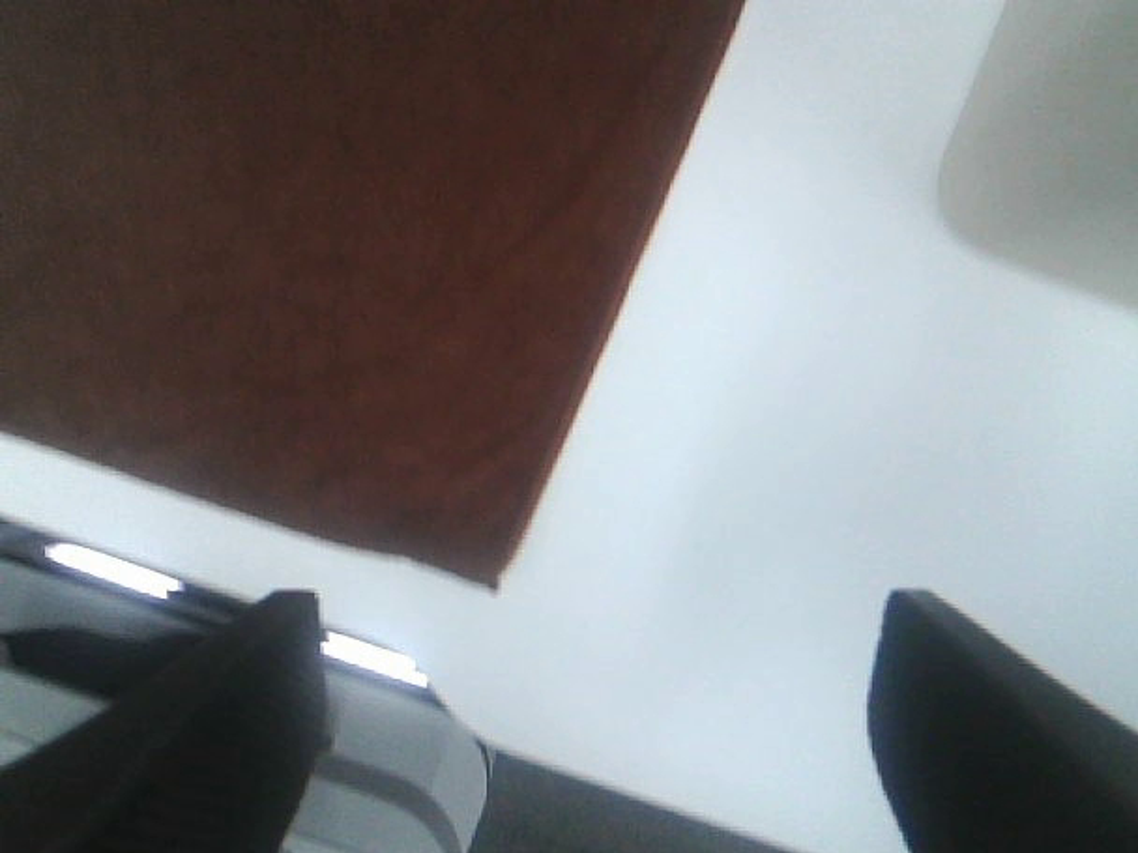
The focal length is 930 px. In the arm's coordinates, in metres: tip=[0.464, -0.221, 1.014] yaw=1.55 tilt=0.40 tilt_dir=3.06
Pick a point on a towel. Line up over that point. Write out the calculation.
Towel: at (317, 245)
Where the gripper would land: (567, 515)
Gap right in the image ~ -0.103 m
Gap up in the image ~ 0.111 m
Image right, in the arm's axes = (cos(yaw), sin(yaw)) = (cos(1.55), sin(1.55)) = (0.021, 1.000)
Image up, in the arm's axes = (-sin(yaw), cos(yaw)) = (-1.000, 0.021)
Move = gap right * image right + gap up * image up = -0.103 * (0.021, 1.000) + 0.111 * (-1.000, 0.021) = (-0.113, -0.101) m
New position = tip + move = (0.464, -0.221) + (-0.113, -0.101) = (0.351, -0.322) m
Length of the move = sqrt((-0.113)**2 + (-0.101)**2) = 0.152 m
Already lined up (within 0.02 m)? 0.152 >= 0.02, so no
